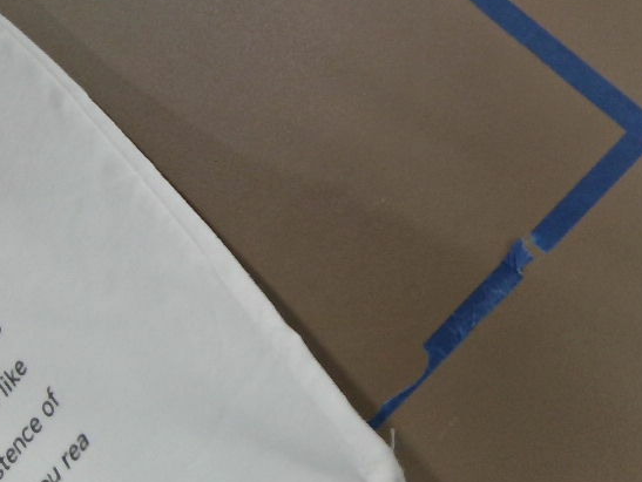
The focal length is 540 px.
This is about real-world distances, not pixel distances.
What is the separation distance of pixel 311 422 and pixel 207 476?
0.053 metres

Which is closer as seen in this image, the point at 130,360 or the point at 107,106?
the point at 130,360

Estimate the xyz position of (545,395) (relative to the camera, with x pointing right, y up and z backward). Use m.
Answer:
(0.087, -0.060, -0.208)

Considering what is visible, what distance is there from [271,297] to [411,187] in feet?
0.245

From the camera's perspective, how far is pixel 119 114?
248mm

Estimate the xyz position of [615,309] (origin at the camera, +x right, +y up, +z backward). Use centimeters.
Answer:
(11.2, -2.6, -20.4)

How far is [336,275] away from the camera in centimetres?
22.6

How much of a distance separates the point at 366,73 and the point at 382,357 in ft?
0.387

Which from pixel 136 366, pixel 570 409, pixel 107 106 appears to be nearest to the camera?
pixel 570 409

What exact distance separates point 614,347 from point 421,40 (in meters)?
0.143

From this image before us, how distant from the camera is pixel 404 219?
0.221m

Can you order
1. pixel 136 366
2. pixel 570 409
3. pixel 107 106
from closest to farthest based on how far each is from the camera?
pixel 570 409 → pixel 136 366 → pixel 107 106

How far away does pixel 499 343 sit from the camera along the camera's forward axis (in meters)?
0.212

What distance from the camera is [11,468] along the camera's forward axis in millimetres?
237

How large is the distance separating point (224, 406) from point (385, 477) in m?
0.078

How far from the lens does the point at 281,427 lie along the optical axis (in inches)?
8.13

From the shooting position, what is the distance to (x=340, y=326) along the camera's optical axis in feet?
0.738

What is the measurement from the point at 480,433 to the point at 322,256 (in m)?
0.094

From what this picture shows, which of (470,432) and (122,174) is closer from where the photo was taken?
(470,432)

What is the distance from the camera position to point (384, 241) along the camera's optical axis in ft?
0.729

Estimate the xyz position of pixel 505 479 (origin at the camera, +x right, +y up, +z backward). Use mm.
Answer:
(72, -93, -210)

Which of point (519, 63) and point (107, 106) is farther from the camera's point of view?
point (107, 106)

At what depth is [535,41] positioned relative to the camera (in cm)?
21.2
